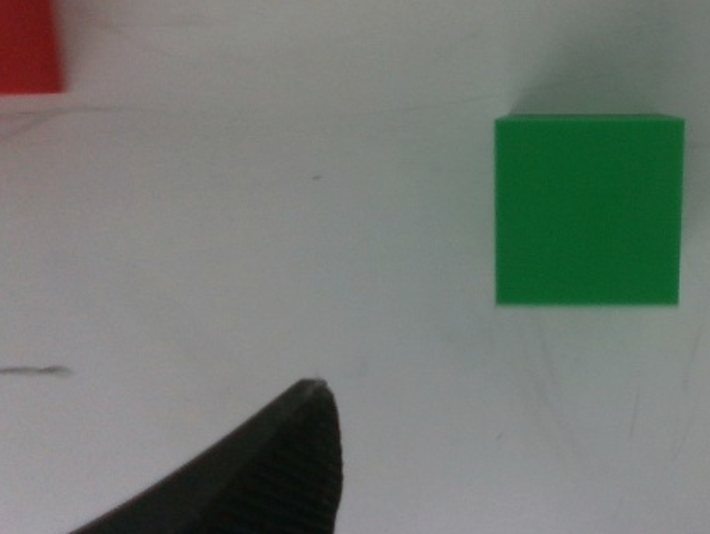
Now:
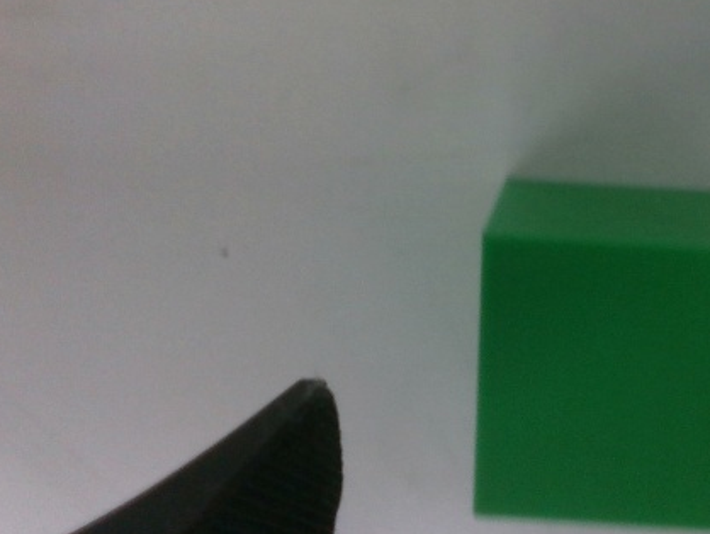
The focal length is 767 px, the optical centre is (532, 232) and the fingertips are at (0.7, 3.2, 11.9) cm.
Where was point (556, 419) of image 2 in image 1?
[547, 236]
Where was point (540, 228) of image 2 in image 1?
[531, 123]
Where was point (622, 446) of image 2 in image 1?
[588, 250]
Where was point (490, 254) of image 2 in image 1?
[501, 136]
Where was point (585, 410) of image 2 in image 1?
[564, 229]
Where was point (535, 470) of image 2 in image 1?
[536, 271]
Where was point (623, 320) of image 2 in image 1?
[584, 169]
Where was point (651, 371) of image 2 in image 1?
[603, 200]
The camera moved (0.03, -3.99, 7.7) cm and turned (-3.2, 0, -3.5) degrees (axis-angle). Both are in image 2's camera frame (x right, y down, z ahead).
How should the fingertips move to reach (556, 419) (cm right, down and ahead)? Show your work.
Same point in image 1: (547, 236)
Lens distortion: small
With the camera's turn undone = (547, 236) rotated by (3.2, 0, 3.5) degrees = (548, 194)
Shift in y = 194 − 419 = -225 px
Pixels from centre = 194 − 232 = -38 px
Depth = (focal length × move down − pixels from centre × move ahead) / shift = (767 × (-3.99) − (-38) × 7.7) / (-225) = (-3060.33 − (-292.6)) / (-225) = -2767.73 / (-225) = 12.3 cm
Right of the camera = (x − centre x) × depth / focal length = (556 − 532) × 12.3 / 767 = 0.4 cm
Down from the camera = (y − centre y) × depth / focal length = (419 − 232) × 12.3 / 767 = 3.0 cm
From the fingertips = (right, down, depth) − fingertips = (0.4, 3.0, 12.3) − (0.7, 3.2, 11.9) = (-0.3, -0.2, 0.4) cm
Would closing now pinch that exact spot? yes
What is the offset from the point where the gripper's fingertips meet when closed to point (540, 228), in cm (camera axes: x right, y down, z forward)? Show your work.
Same point in image 1: (531, 123)
Lens distortion: small
With the camera's turn undone = (531, 123) rotated by (3.2, 0, 3.5) degrees = (539, 79)
Shift in y = 79 − 228 = -149 px
Pixels from centre = 79 − 232 = -153 px
Depth = (focal length × move down − pixels from centre × move ahead) / shift = (767 × (-3.99) − (-153) × 7.7) / (-149) = (-3060.33 − (-1178.1)) / (-149) = -1882.23 / (-149) = 12.6 cm
Right of the camera = (x − centre x) × depth / focal length = (540 − 532) × 12.6 / 767 = 0.1 cm
Down from the camera = (y − centre y) × depth / focal length = (228 − 232) × 12.6 / 767 = -0.1 cm
From the fingertips = (right, down, depth) − fingertips = (0.1, -0.1, 12.6) − (0.7, 3.2, 11.9) = (-0.6, -3.3, 0.7) cm
Would closing now pinch that exact spot? no
